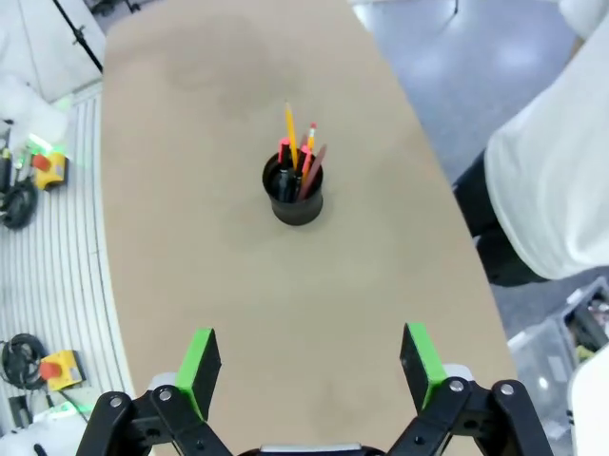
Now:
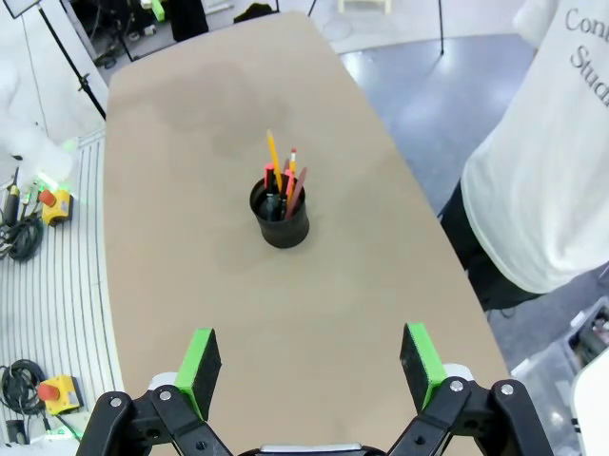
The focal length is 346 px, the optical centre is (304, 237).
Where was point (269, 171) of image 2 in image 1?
[285, 146]
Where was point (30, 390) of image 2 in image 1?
[31, 365]
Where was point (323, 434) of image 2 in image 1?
[331, 418]
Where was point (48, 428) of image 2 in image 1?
[51, 405]
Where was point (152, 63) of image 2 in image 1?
[153, 14]
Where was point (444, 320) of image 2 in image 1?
[457, 309]
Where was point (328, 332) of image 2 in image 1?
[340, 316]
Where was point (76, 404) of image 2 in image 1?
[78, 379]
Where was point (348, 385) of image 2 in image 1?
[358, 370]
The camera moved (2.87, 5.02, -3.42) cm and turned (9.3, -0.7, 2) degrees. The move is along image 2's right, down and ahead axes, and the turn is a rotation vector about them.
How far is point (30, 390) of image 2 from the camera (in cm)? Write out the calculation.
Match in image 1: (31, 365)
Lens distortion: too large to triangulate
Depth ≈ 58.9 cm
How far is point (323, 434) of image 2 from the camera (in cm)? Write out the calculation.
Match in image 1: (331, 418)
Lens distortion: too large to triangulate
Depth ≈ 44.5 cm
